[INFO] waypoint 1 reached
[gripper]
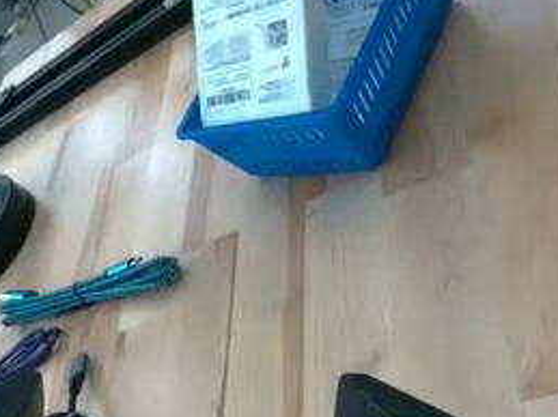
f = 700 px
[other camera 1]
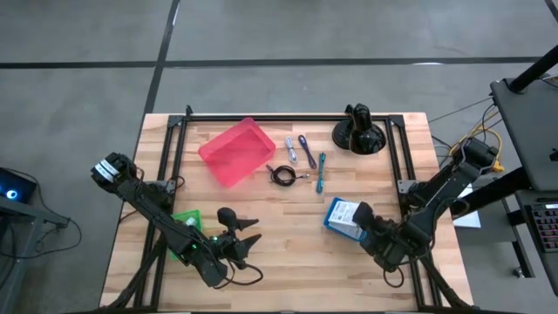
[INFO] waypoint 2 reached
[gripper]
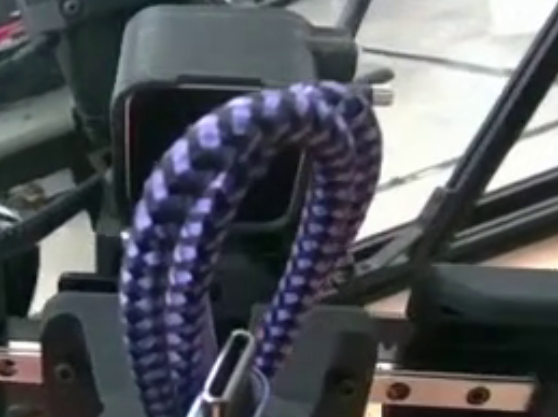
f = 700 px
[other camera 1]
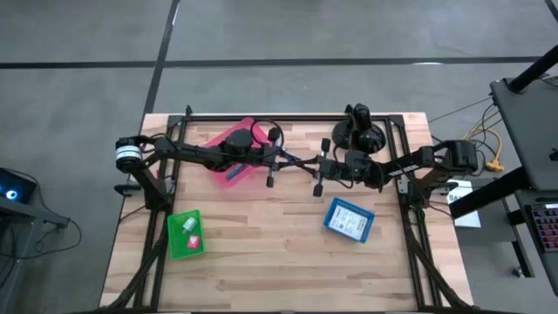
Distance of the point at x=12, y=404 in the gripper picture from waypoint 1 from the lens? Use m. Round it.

About 0.08 meters

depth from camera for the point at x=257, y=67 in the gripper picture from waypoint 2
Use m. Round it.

About 0.17 meters

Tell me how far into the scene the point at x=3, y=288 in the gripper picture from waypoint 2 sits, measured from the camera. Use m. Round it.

About 0.17 meters

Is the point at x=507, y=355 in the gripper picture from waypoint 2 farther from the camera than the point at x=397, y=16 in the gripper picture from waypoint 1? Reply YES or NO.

NO

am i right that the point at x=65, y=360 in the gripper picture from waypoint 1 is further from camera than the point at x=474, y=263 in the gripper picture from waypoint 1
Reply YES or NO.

YES

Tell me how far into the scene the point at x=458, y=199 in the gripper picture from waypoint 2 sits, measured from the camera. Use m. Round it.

About 0.56 meters

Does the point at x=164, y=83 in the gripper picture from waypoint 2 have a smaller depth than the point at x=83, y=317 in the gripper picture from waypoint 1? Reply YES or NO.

YES

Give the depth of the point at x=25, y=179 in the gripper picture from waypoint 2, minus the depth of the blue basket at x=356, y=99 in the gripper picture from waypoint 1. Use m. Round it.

0.53 meters

